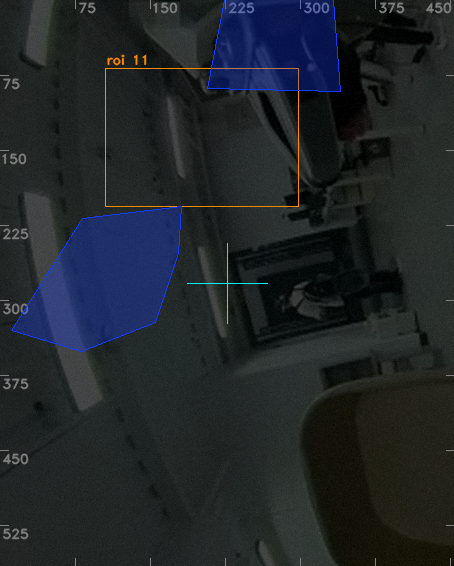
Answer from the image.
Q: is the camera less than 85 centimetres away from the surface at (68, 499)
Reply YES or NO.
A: NO
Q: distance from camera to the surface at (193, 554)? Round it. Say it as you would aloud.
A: Two hundred three centimetres
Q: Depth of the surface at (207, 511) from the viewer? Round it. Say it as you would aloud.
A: Two hundred fifty-two centimetres
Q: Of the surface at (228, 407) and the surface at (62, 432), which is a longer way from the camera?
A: The surface at (228, 407)
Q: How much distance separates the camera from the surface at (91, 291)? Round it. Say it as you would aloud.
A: Two hundred sixty centimetres
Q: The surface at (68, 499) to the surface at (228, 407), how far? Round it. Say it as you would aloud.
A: Two hundred twenty-three centimetres
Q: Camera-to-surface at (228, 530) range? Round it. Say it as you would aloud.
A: Three hundred nine centimetres
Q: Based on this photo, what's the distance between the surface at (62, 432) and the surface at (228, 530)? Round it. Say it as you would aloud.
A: Two hundred fifty-seven centimetres
